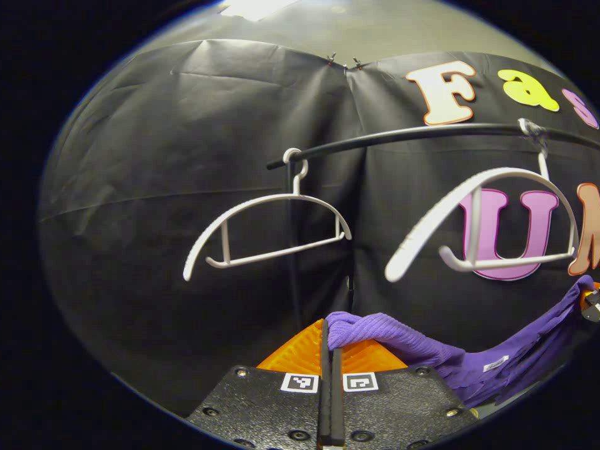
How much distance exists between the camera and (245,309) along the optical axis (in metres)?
0.419

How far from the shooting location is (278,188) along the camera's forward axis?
1.491 feet

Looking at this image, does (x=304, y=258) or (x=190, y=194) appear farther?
(x=304, y=258)

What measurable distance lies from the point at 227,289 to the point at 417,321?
555mm

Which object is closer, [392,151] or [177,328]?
[177,328]

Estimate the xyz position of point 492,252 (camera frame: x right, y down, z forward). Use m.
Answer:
(0.522, 0.084, 0.355)

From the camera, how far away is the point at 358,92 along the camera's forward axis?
67.1 cm

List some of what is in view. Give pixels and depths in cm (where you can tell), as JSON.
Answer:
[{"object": "black rail", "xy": [419, 132], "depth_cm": 18.5}, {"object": "purple ribbed garment", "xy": [482, 362]}, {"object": "bare white hanger", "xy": [513, 261]}]

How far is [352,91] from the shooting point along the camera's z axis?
2.256 feet

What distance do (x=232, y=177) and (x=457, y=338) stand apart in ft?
2.564

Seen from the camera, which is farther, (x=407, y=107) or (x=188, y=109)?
(x=407, y=107)

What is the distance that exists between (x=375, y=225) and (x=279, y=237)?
0.343 m

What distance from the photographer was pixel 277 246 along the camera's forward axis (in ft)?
1.491

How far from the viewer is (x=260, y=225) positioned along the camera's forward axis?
0.434 meters

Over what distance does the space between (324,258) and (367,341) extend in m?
0.497

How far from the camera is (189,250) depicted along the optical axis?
0.345 m

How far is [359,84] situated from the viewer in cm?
66.2

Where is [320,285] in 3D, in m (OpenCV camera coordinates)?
(0.058, 0.210, 0.578)
